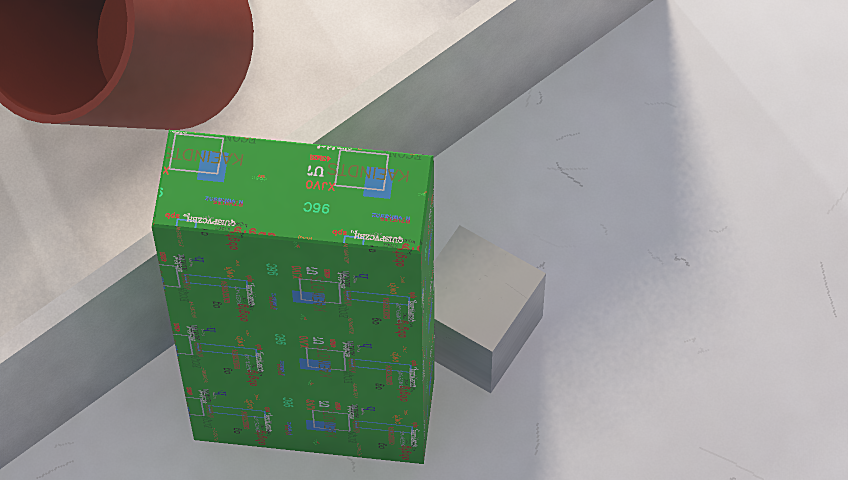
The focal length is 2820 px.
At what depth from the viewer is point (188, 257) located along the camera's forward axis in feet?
2.934

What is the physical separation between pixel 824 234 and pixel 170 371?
252 mm

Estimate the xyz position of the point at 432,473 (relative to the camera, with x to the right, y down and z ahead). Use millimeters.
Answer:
(3, 85, 1024)

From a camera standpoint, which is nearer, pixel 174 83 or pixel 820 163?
pixel 174 83

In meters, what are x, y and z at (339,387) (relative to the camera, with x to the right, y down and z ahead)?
(-0.029, 0.051, 0.972)

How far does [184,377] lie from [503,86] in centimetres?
18.4

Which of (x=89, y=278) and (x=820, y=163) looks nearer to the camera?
(x=89, y=278)

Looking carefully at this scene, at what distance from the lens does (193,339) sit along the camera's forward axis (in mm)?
950

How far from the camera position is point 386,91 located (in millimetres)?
1010

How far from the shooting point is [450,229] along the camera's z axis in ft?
3.509

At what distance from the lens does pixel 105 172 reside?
42.44 inches

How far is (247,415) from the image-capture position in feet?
3.292

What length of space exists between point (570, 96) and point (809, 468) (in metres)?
0.177

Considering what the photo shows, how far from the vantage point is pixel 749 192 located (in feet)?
3.530

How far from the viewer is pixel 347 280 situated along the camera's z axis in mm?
896

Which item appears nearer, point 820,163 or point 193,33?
point 193,33

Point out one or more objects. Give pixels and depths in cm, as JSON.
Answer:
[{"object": "cube", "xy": [483, 307], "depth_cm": 101.4}]

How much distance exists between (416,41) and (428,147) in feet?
0.173
